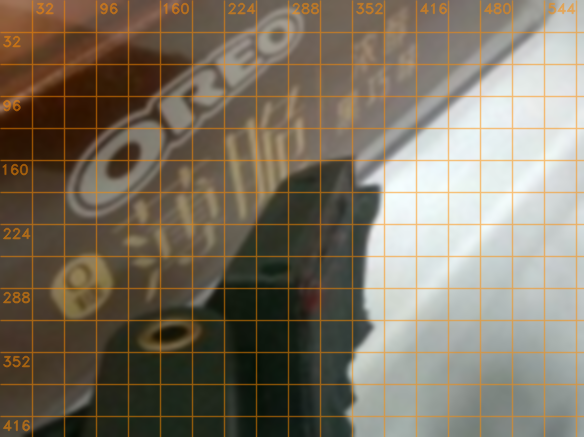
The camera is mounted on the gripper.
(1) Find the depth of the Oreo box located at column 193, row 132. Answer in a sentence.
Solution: Relative to the camera, the Oreo box located at column 193, row 132 sits at a depth of 10 centimeters.
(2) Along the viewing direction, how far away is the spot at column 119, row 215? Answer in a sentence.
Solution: From the viewpoint of this photo, the spot at column 119, row 215 is 10 centimeters away.
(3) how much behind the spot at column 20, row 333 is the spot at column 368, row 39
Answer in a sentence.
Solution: Compared with the spot at column 20, row 333, the spot at column 368, row 39 is farther from the lens by 2 centimeters.
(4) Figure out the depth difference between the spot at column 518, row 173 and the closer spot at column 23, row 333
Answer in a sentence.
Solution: The depth gap between the spot at column 23, row 333 and the farther spot at column 518, row 173 is 4 centimeters.
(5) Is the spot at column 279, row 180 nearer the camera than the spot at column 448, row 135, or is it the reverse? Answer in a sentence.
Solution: Between the spot at column 279, row 180 and the spot at column 448, row 135, the one more in the foreground is the spot at column 279, row 180.
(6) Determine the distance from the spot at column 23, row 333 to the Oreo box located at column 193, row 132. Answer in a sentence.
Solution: In the real scene, the spot at column 23, row 333 and the Oreo box located at column 193, row 132 are separated by 3 centimeters, point to point.
